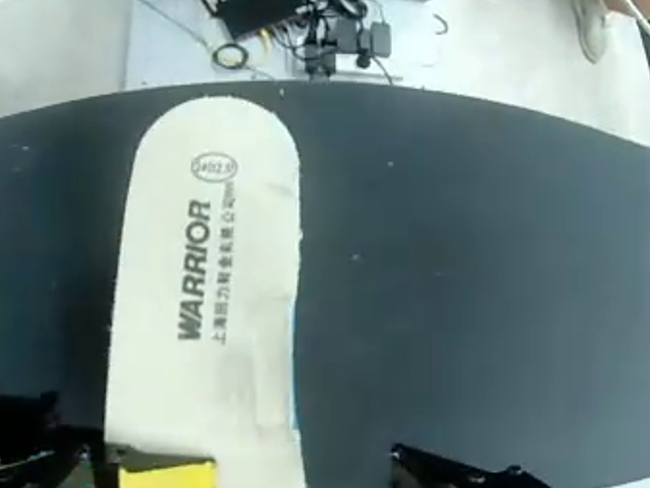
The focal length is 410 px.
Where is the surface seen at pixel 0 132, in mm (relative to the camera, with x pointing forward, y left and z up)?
(280, 287, 121)

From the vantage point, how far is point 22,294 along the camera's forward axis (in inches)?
11.37

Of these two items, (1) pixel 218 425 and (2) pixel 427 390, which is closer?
(1) pixel 218 425

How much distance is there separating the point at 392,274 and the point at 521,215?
0.129m

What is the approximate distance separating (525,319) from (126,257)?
323mm

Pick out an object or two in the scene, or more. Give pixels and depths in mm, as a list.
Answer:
- insole (207, 359): 140 mm

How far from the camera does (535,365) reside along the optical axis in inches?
13.12

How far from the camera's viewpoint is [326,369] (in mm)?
316

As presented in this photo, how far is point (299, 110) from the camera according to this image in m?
0.304

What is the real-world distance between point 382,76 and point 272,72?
264mm

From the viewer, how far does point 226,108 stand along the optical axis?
15.4cm

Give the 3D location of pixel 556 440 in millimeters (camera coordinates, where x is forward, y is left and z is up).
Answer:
(342, -255, -186)

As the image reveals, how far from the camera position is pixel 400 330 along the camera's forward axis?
31.9 cm

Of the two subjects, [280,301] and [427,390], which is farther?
[427,390]

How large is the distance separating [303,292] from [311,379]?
0.071 metres

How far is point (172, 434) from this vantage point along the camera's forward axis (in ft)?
0.435

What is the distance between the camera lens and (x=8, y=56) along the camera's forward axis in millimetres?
934

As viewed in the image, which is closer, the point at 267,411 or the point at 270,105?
the point at 267,411
